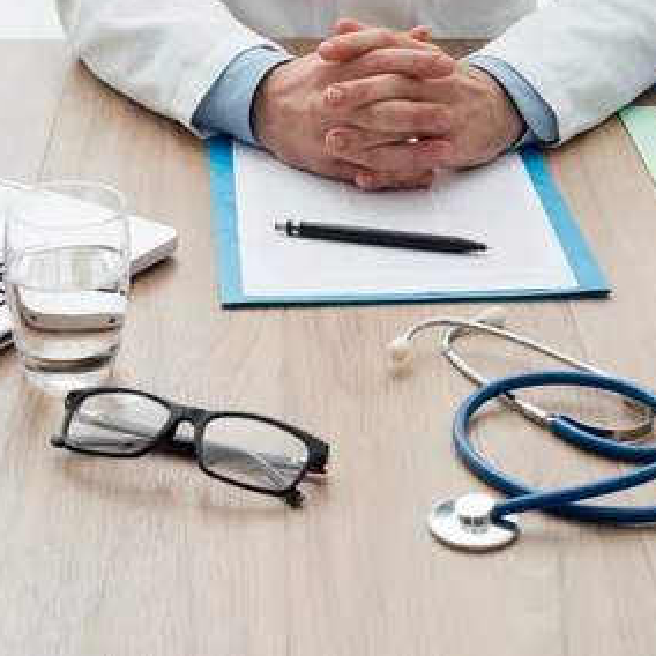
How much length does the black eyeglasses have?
15 cm.
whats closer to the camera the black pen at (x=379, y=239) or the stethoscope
The stethoscope.
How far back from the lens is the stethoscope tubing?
140 cm.
